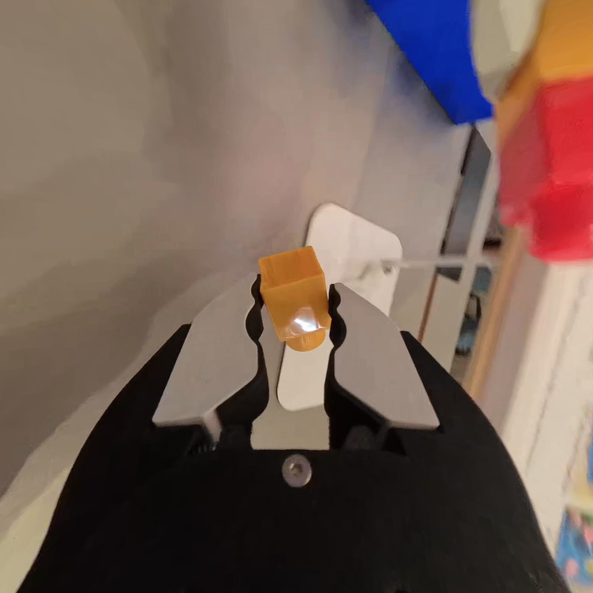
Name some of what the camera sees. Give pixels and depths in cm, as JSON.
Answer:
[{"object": "loose orange block", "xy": [293, 296], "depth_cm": 12.0}, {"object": "blue box", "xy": [433, 57], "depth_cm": 27.8}]

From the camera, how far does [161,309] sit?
183 mm

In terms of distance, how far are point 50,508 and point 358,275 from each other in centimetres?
32.0

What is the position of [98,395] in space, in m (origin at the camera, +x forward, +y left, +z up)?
(0.169, 0.135, -0.067)

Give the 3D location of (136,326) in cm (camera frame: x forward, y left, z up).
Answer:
(17.6, 11.3, -2.1)

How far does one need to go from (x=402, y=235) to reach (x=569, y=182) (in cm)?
28.3

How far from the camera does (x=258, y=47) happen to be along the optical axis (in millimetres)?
191

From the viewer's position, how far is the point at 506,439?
0.133 m

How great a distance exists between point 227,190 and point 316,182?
9.4 centimetres

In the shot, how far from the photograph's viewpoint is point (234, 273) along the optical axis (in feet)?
0.695

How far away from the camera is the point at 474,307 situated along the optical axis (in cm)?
257.2

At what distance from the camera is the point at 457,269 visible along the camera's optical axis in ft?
1.551

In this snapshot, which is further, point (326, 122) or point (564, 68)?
point (326, 122)

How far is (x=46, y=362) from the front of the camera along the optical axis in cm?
15.0

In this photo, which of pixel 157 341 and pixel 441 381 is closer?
pixel 441 381

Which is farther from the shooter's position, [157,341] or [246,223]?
[246,223]

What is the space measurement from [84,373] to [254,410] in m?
0.155

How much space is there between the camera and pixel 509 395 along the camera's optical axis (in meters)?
0.136
